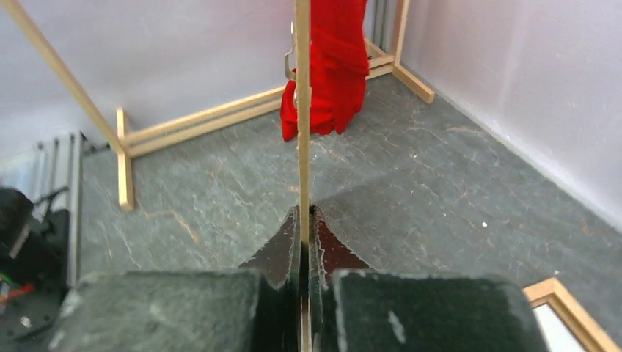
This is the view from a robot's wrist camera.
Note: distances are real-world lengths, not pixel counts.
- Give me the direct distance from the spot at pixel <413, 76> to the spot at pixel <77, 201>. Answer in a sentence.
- The spot at pixel <413, 76> and the spot at pixel <77, 201> are 26.7 inches apart.
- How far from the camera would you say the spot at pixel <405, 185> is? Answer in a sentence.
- From the look of it, the spot at pixel <405, 185> is 20.0 inches from the camera.
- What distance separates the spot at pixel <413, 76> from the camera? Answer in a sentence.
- Measured from the camera, the spot at pixel <413, 76> is 26.2 inches away.
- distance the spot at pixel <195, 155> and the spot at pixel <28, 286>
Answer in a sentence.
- The 3D distance between the spot at pixel <195, 155> and the spot at pixel <28, 286> comes to 11.8 inches.
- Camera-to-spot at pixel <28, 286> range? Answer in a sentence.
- The spot at pixel <28, 286> is at a depth of 16.6 inches.
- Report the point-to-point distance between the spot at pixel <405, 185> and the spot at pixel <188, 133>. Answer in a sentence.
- From the spot at pixel <405, 185> to the spot at pixel <188, 133> it is 16.4 inches.
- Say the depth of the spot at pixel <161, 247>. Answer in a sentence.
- Seen from the camera, the spot at pixel <161, 247> lies at a depth of 18.4 inches.
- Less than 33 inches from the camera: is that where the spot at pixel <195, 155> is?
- yes
